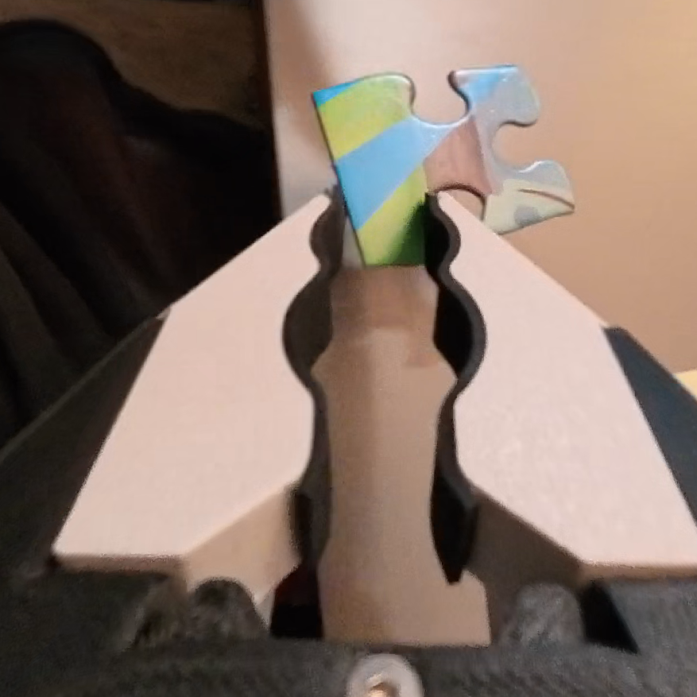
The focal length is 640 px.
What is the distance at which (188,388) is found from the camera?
0.086 m

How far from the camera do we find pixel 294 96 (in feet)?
0.611

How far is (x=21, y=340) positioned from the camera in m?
0.159

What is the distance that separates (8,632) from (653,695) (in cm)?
5.5

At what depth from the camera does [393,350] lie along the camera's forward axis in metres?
0.179

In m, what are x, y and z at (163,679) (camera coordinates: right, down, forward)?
(-0.014, 0.025, 0.056)

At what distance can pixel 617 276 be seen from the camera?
200 mm

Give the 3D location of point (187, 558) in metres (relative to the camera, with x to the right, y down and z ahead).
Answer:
(-0.016, 0.020, 0.068)

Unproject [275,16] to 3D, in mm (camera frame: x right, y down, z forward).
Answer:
(-23, -105, 190)

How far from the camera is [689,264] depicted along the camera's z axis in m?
0.208

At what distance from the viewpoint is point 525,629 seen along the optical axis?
2.41 inches

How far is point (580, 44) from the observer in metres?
0.216

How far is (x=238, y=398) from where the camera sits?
84 mm
